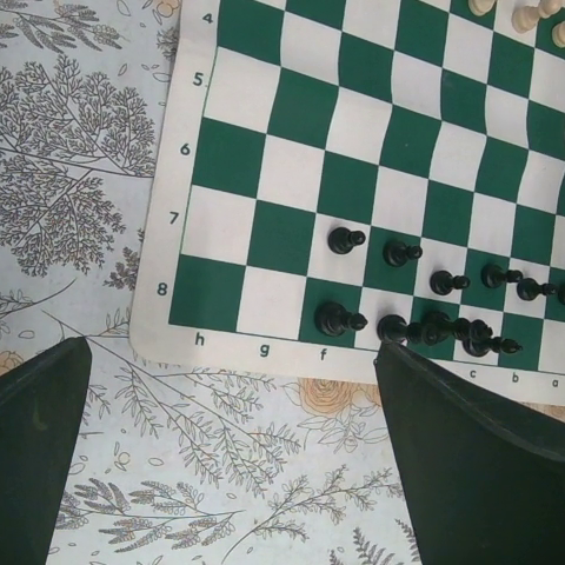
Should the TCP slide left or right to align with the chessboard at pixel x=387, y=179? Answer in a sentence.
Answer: Relative to the gripper, the chessboard at pixel x=387, y=179 is on the right.
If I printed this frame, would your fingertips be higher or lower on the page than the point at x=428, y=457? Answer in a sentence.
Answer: The fingertips are higher in the frame.
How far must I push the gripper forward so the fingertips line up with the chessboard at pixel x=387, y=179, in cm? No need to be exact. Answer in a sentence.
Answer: Looking down the gripper's axis, the fingertips are behind the chessboard at pixel x=387, y=179 by 17 cm.
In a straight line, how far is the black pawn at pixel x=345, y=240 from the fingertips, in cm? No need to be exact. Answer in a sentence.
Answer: The Euclidean distance from the gripper fingertips to the black pawn at pixel x=345, y=240 is 16 cm.
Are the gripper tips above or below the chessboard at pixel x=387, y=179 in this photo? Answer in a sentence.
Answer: In the photo, the gripper tips are below the chessboard at pixel x=387, y=179.
